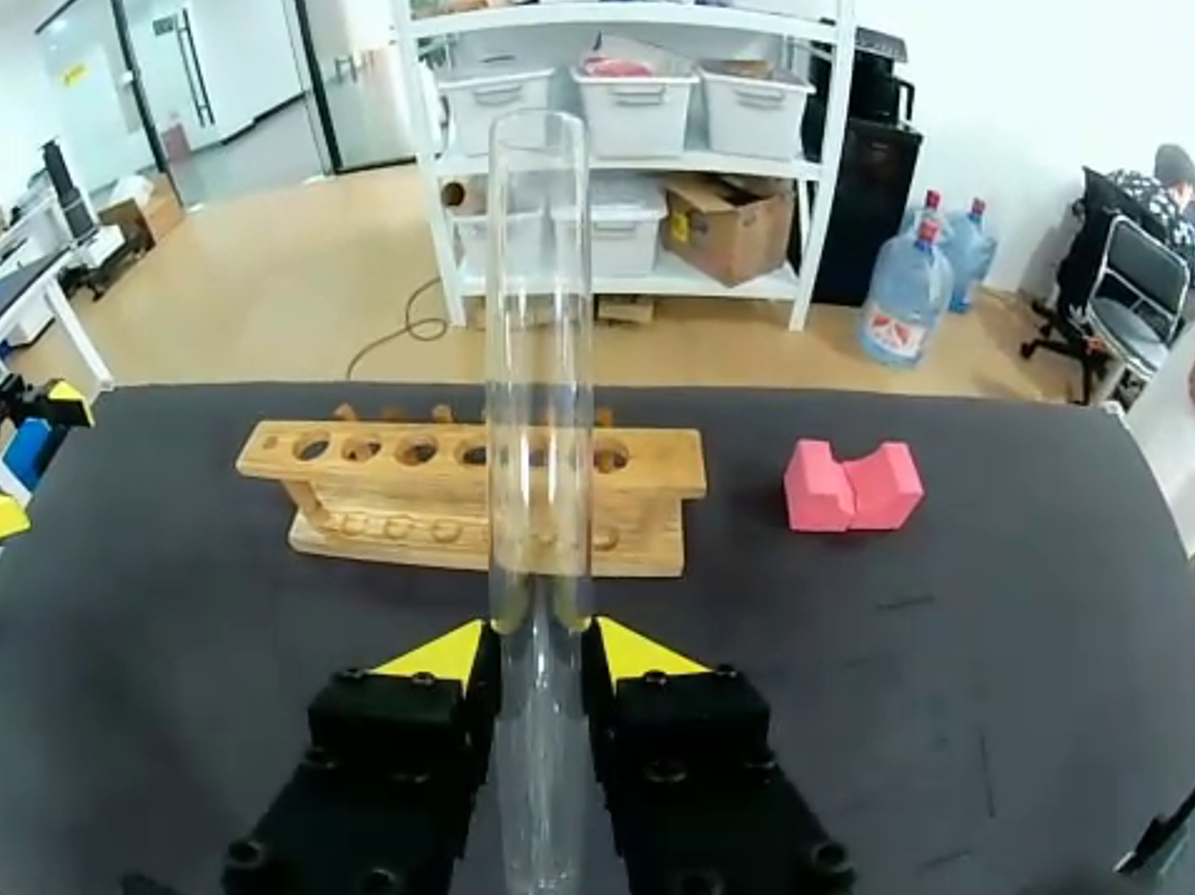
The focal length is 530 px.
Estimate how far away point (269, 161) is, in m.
3.276
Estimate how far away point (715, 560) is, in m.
0.293
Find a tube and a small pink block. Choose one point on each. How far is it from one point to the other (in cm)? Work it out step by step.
Tube: at (542, 302), depth ~ 11.1 cm
Small pink block: at (815, 482), depth ~ 28.0 cm
Gap across the image ~ 16.4 cm
Depth gap = 28.0 - 11.1 = 16.9 cm
Straight-line distance = sqrt(gap across the image**2 + depth gap**2) = sqrt(16.4**2 + 16.9**2) = 23.5 cm
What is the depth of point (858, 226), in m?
1.461
